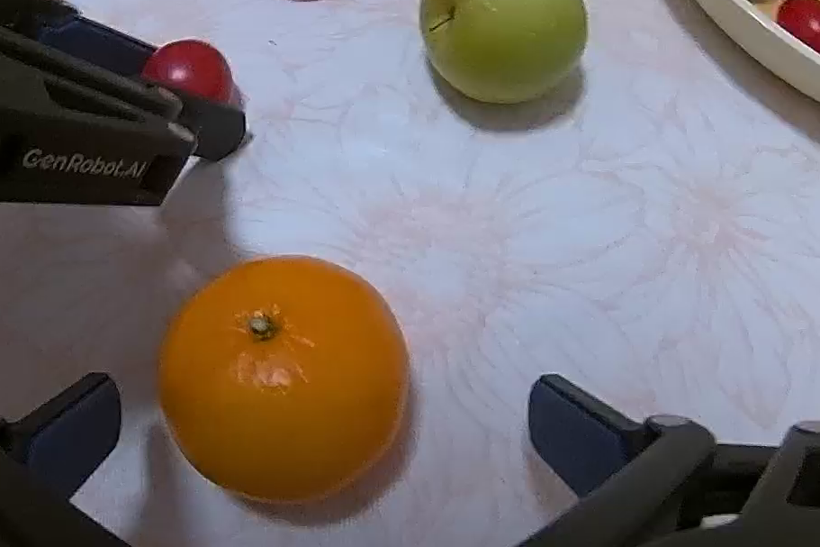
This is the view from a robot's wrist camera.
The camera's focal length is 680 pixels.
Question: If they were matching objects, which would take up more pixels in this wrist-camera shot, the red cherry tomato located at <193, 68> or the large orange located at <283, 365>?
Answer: the large orange

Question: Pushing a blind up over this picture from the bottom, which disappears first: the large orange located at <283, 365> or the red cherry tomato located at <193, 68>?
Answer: the large orange

